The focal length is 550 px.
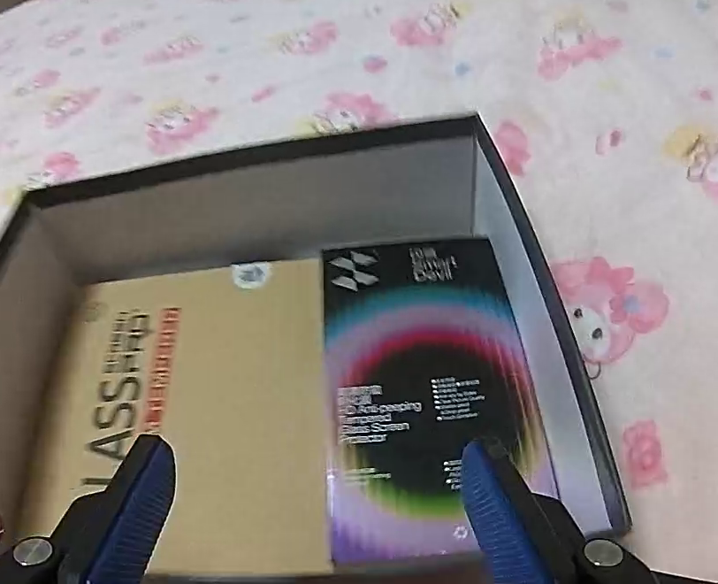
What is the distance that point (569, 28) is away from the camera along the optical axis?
0.461 meters

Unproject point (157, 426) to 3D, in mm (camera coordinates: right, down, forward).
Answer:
(-110, 75, 280)

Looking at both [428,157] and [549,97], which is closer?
[428,157]

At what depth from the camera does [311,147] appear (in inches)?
12.14

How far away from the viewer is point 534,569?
7.5 cm

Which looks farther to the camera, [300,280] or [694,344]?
[300,280]

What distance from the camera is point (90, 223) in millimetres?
331

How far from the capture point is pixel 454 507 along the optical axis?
0.223 meters

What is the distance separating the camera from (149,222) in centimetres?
33.4

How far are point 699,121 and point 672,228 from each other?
0.382 feet

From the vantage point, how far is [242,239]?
1.148ft

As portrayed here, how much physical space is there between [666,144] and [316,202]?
0.249 m

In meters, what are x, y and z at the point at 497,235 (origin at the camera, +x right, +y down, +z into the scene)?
(0.079, -0.032, 0.302)

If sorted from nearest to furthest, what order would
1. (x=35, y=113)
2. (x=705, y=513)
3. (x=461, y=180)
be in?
(x=705, y=513), (x=461, y=180), (x=35, y=113)

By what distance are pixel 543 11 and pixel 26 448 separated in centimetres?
59.7

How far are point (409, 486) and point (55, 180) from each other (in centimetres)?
46.2

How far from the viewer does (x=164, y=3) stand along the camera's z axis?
825 millimetres

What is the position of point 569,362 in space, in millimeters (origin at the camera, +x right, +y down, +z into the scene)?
(82, 27, 200)

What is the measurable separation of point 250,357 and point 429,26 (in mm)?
442

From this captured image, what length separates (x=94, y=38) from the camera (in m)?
0.769

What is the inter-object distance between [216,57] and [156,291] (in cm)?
40.9

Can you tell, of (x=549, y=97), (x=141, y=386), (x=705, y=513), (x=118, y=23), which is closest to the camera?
(x=705, y=513)

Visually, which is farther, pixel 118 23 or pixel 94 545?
pixel 118 23
